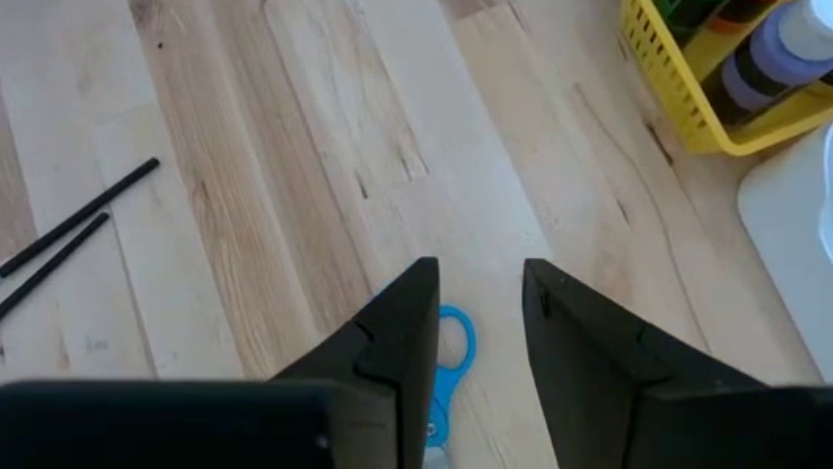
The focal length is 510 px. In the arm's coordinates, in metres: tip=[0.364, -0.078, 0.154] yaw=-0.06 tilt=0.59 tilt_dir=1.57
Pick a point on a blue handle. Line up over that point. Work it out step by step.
Blue handle: at (450, 339)
Spot straight below the gripper: (469, 297)
Gap right in the picture ≈ -0.010 m
Gap up in the picture ≈ -0.021 m
Picture right, in the arm's axes = (cos(yaw), sin(yaw)) = (cos(-0.06), sin(-0.06)) = (0.998, -0.060)
Picture up, in the arm's axes = (-sin(yaw), cos(yaw)) = (0.060, 0.998)
Move = gap right * picture right + gap up * picture up = -0.010 * (0.998, -0.060) + (-0.021) * (0.060, 0.998) = (-0.011, -0.020) m
Goal = tip + move = (0.364, -0.078) + (-0.011, -0.020) = (0.353, -0.098) m
Distance to move = sqrt((-0.011)^2 + (-0.020)^2) = 0.023 m
Lined up to begin with (within 0.02 m)? 0.023 >= 0.02, so no
